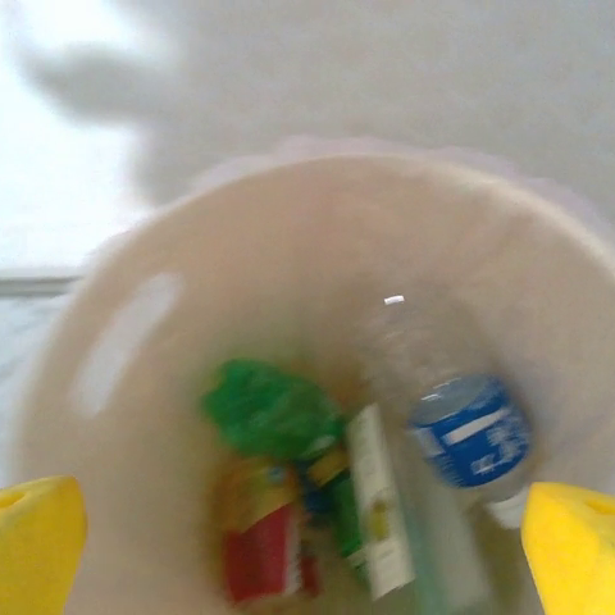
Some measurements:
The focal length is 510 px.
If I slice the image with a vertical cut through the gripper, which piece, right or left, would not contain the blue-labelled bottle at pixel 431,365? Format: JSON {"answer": "left"}
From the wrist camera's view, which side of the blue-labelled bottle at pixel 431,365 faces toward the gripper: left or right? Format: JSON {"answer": "left"}
